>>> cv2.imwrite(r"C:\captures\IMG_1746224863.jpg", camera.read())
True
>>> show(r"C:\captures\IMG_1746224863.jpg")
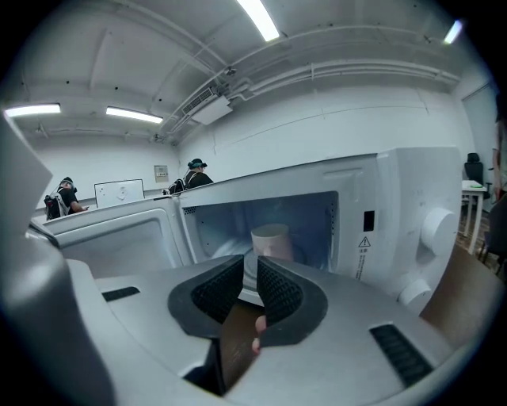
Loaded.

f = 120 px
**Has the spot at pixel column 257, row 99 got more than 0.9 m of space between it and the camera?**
yes

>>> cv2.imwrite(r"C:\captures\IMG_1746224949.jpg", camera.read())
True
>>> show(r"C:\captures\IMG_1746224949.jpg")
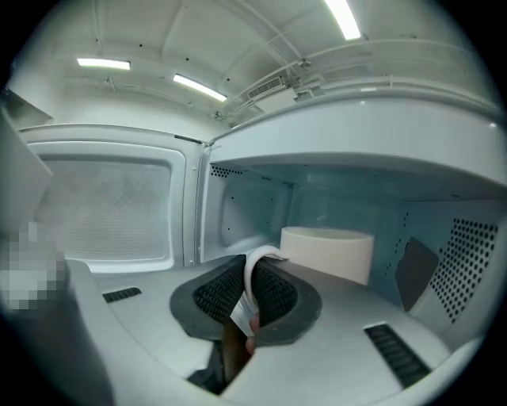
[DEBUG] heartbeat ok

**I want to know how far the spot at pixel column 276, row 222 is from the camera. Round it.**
0.33 m

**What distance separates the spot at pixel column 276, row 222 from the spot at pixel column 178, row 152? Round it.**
0.29 m

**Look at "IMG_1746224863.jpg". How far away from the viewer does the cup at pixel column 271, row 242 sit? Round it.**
0.20 m

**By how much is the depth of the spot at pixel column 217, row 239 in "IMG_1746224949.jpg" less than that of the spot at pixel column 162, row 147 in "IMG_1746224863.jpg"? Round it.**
2.98 m

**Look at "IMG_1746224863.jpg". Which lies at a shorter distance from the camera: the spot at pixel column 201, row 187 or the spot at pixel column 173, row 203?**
the spot at pixel column 201, row 187

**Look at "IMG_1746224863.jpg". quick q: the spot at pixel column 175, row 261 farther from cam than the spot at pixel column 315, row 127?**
no

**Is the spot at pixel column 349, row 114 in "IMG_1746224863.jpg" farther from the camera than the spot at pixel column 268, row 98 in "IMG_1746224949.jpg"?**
no

